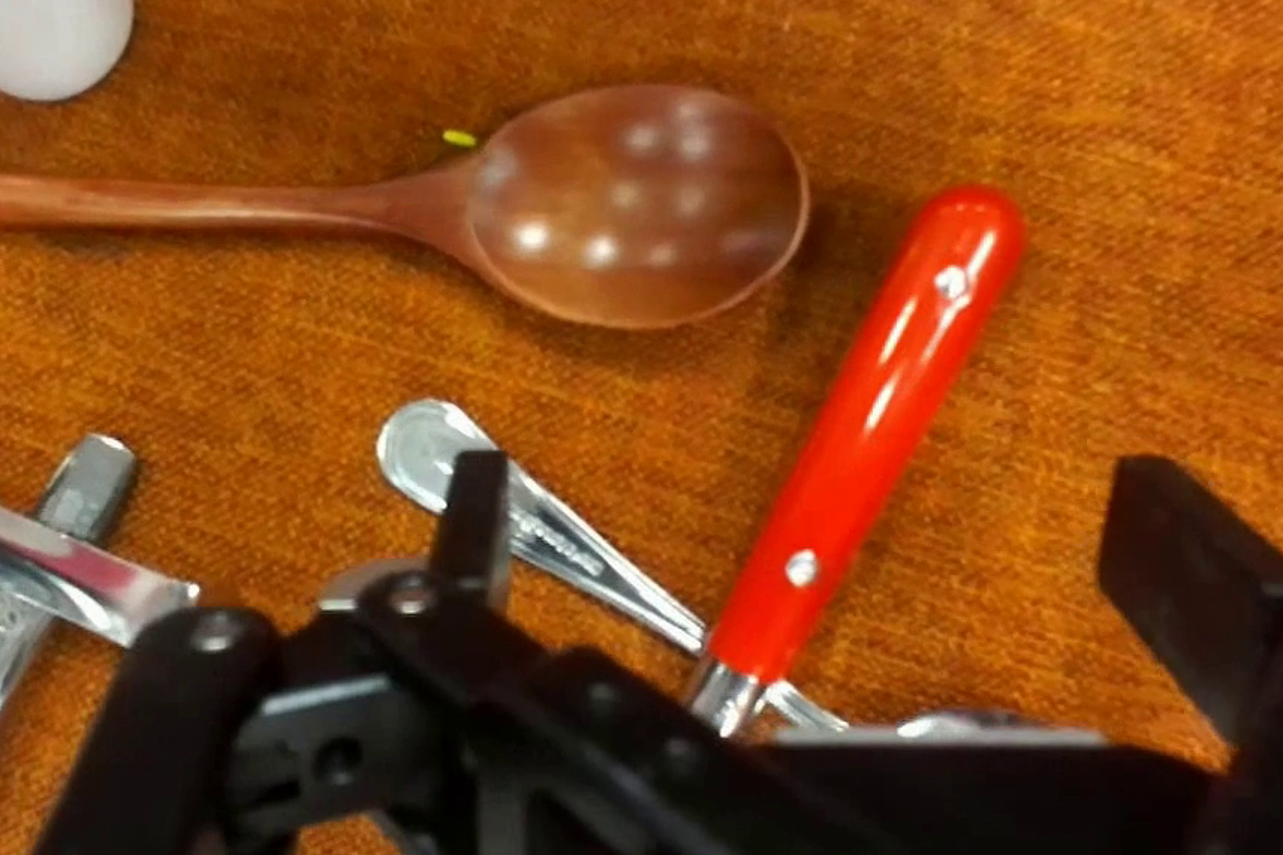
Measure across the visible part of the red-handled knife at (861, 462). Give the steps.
Physical size ≈ 1.5 cm
Endpoints: (810, 435), (895, 481)
Size in pixels = √((895 − 810)² + (481 − 435)²) = 97 px
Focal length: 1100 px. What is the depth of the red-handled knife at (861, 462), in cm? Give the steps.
Depth = focal length × physical size / size in pixels = 1100 × 1.5 / 97 = 17.0 cm
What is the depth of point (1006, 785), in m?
0.091
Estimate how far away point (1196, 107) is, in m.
0.186
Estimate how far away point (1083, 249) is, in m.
0.186
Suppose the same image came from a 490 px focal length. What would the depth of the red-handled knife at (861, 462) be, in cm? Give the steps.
Depth = focal length × physical size / size in pixels = 490 × 1.5 / 97 = 7.6 cm
